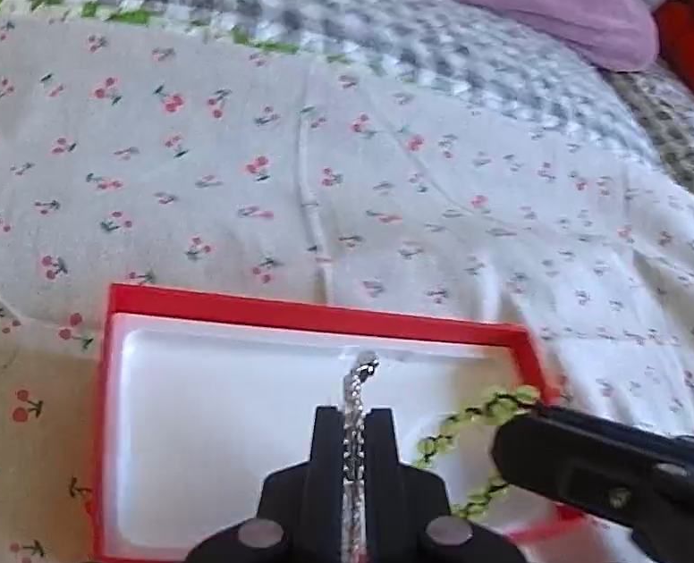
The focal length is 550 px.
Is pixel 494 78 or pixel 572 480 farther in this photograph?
pixel 494 78

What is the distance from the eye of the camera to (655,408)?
0.324m

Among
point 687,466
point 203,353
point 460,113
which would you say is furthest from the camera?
point 460,113

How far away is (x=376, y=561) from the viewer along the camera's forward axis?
74 millimetres

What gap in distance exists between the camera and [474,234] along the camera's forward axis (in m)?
0.331

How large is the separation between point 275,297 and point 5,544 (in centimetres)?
15.9

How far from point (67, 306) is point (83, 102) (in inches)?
5.02

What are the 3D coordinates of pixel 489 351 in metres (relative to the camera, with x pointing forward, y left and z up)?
(0.242, -0.064, -0.032)

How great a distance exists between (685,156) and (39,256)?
2.202 ft

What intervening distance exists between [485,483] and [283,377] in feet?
0.285

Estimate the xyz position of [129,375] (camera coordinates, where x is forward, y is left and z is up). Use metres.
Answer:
(0.173, 0.073, -0.031)

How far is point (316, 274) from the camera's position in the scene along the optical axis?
26.9 centimetres

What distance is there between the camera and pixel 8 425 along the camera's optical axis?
172mm

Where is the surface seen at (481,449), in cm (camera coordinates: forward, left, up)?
(21.0, -5.4, -6.7)

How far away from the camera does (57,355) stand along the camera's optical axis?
20.0 centimetres

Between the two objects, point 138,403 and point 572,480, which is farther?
point 138,403

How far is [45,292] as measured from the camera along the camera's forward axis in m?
0.209

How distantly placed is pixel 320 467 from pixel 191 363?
103 millimetres

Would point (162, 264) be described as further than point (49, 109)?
No

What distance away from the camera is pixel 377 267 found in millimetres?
290

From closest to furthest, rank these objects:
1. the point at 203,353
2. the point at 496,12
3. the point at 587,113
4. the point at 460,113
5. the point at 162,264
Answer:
the point at 203,353
the point at 162,264
the point at 460,113
the point at 587,113
the point at 496,12

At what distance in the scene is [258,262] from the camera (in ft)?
0.852
